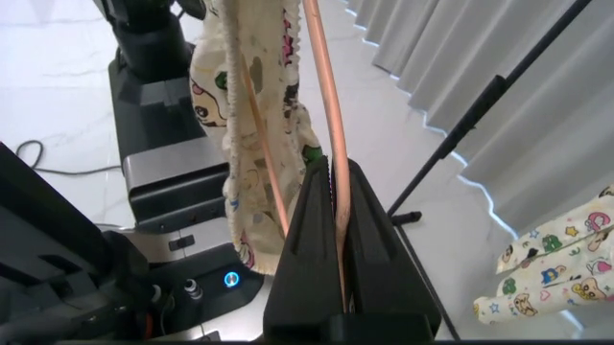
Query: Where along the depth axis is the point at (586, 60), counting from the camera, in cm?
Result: 106.0
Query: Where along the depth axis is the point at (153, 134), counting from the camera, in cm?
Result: 40.2
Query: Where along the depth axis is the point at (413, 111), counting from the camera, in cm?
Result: 176.5
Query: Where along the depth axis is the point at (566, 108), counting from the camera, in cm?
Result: 113.9
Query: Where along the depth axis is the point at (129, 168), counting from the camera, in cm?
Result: 36.9
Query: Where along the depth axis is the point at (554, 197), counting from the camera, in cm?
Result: 121.6
